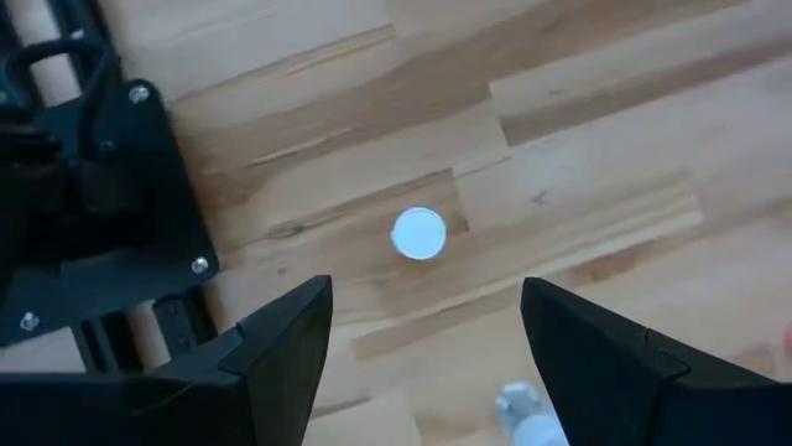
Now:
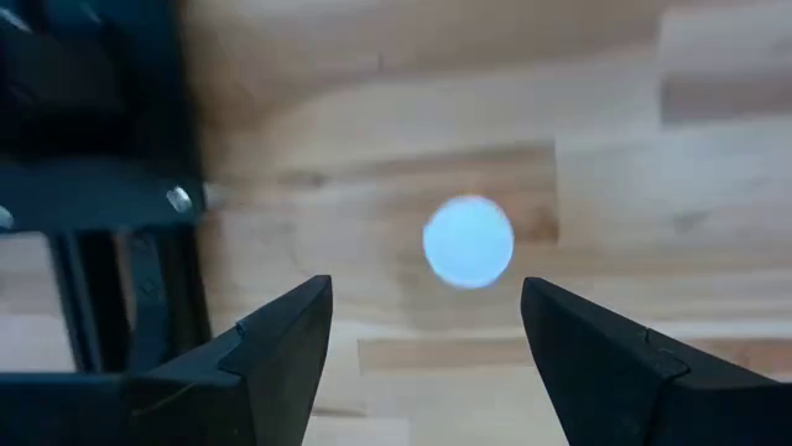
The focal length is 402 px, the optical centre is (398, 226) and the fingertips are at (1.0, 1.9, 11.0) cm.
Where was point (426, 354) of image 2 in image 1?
[407, 335]
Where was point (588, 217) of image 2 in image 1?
[483, 210]
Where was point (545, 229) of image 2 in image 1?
[460, 225]
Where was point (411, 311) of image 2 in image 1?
[387, 306]
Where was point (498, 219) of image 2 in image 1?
[435, 215]
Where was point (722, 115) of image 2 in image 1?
[538, 135]
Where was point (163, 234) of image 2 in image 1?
[184, 298]
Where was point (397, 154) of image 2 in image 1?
[351, 197]
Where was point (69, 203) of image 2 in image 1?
[97, 292]
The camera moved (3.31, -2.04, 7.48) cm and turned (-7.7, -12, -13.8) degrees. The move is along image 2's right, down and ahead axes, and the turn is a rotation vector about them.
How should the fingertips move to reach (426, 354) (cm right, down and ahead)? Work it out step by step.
In image 1: (407, 335)
Lens distortion: small
With the camera's turn undone = (407, 335) rotated by (7.7, 12, 13.8) degrees = (471, 290)
Shift in y = 290 - 354 = -64 px
Pixels from centre = 290 - 226 = 64 px
Depth = (focal length * move down - pixels from centre * move ahead) / shift = (402 * (-2.04) - 64 * 7.48) / (-64) = (-820.08 - 478.72) / (-64) = -1298.8 / (-64) = 20.3 cm
Right of the camera = (x - centre x) * depth / focal length = (426 - 398) * 20.3 / 402 = 1.4 cm
Down from the camera = (y - centre y) * depth / focal length = (354 - 226) * 20.3 / 402 = 6.5 cm
Offset = (right, down, depth) - fingertips = (1.4, 6.5, 20.3) - (1.0, 1.9, 11.0) = (0.4, 4.6, 9.3) cm
Is that point where the fingertips would close? no
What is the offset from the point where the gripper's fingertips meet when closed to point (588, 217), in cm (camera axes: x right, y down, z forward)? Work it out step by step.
In image 1: (483, 210)
Lens distortion: small
With the camera's turn undone = (483, 210) rotated by (7.7, 12, 13.8) degrees = (586, 186)
Shift in y = 186 - 217 = -31 px
Pixels from centre = 186 - 226 = -40 px
Depth = (focal length * move down - pixels from centre * move ahead) / shift = (402 * (-2.04) - (-40) * 7.48) / (-31) = (-820.08 - (-299.2)) / (-31) = -520.88 / (-31) = 16.8 cm
Right of the camera = (x - centre x) * depth / focal length = (588 - 398) * 16.8 / 402 = 7.9 cm
Down from the camera = (y - centre y) * depth / focal length = (217 - 226) * 16.8 / 402 = -0.4 cm
Offset = (right, down, depth) - fingertips = (7.9, -0.4, 16.8) - (1.0, 1.9, 11.0) = (6.9, -2.3, 5.8) cm
Is that point where the fingertips would close? no
